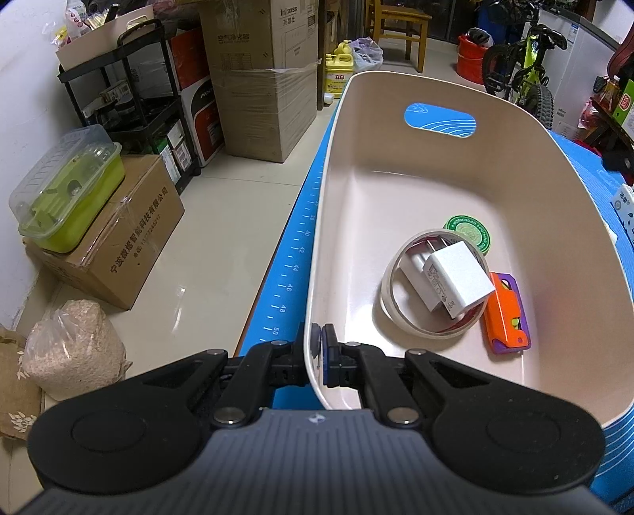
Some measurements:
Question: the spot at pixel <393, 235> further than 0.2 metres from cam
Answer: Yes.

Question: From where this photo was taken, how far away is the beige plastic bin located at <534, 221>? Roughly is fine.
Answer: 0.23 metres.

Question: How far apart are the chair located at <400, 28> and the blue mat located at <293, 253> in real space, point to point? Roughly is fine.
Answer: 2.36 metres.

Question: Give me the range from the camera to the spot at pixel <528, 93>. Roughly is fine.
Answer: 0.63 metres.

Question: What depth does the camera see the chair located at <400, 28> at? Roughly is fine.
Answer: 1.68 metres.

